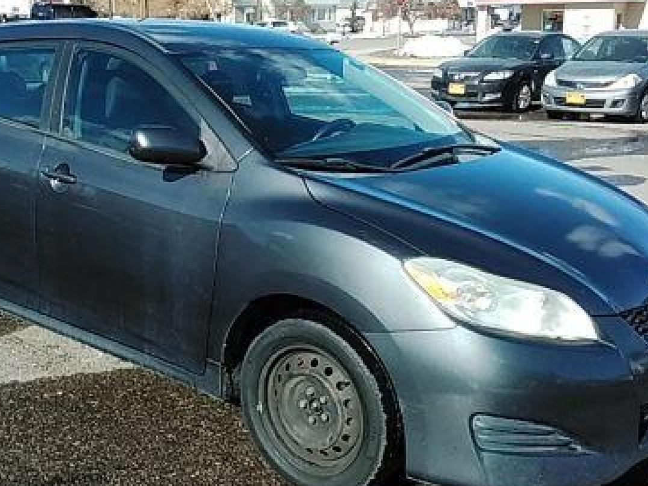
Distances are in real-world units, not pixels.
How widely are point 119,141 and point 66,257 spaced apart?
568mm

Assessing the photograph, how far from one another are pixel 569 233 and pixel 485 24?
4436 centimetres

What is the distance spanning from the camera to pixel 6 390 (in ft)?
13.5

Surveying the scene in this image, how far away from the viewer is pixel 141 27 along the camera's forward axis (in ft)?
13.6

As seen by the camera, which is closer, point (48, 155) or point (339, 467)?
point (339, 467)

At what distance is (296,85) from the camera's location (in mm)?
4191

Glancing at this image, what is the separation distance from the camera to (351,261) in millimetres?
3034

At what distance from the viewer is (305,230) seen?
10.3 ft

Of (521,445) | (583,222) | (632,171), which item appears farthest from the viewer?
(632,171)

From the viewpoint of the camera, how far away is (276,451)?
337 cm

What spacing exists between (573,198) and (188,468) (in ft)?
5.99

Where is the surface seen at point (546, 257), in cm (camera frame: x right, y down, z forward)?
(74, 5, 309)

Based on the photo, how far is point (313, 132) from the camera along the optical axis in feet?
12.5

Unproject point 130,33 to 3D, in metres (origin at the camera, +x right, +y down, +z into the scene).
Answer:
(-0.85, -0.92, 3.98)

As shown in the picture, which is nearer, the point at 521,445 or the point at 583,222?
the point at 521,445

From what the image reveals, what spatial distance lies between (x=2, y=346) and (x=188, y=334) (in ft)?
5.21

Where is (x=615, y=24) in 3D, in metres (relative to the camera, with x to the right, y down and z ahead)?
(10.80, -8.13, 34.65)

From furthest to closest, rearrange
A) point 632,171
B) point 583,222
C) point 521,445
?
point 632,171 → point 583,222 → point 521,445

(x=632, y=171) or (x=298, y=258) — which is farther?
(x=632, y=171)

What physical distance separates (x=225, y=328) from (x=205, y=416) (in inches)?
26.8

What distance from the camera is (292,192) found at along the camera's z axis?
3.29m

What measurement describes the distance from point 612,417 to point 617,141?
11.4m

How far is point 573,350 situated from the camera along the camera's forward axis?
2.91 metres
